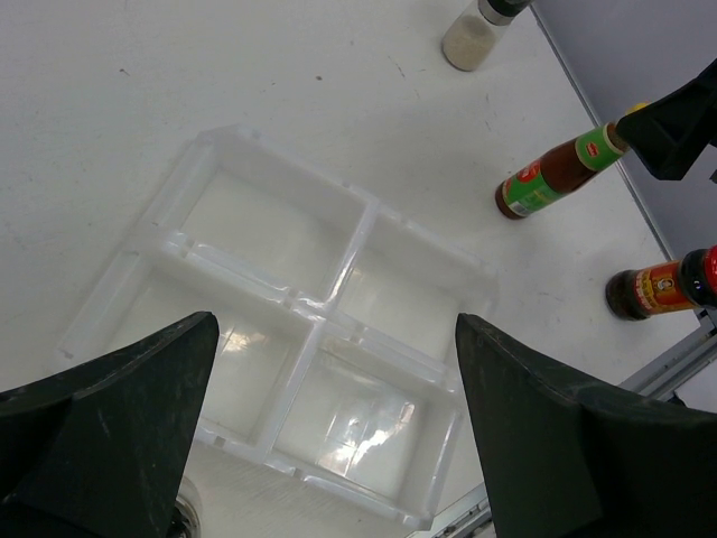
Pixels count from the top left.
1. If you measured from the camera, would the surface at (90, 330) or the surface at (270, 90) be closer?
surface at (90, 330)
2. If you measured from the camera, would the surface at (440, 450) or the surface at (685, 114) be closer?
surface at (685, 114)
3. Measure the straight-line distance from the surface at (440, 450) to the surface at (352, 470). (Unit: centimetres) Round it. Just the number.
9
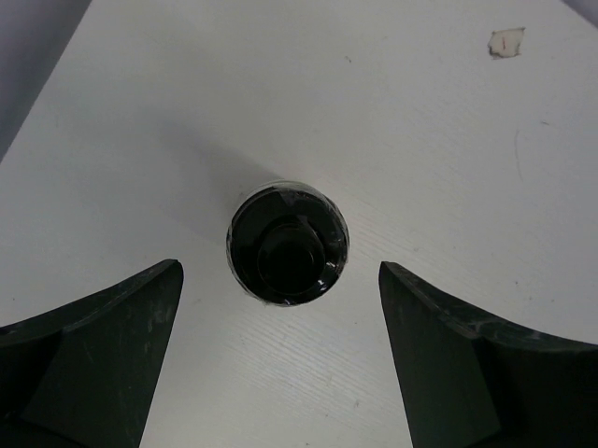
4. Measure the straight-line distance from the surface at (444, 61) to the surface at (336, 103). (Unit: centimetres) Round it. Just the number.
9
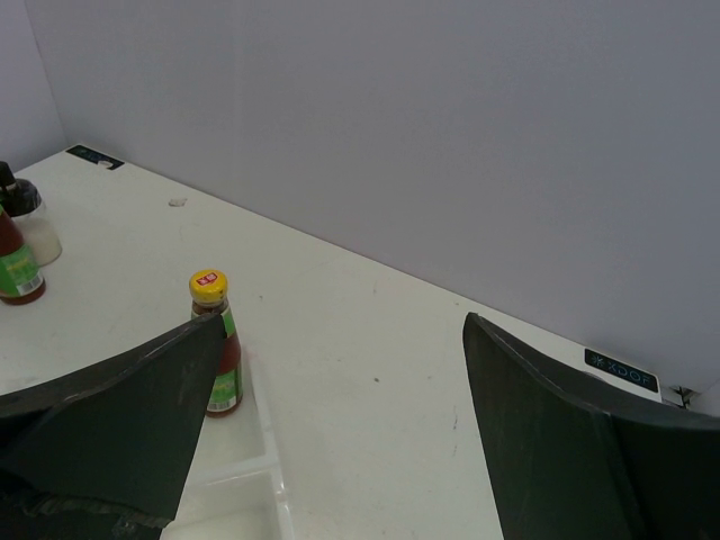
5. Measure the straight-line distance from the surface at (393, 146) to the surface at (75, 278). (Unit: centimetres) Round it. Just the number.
48
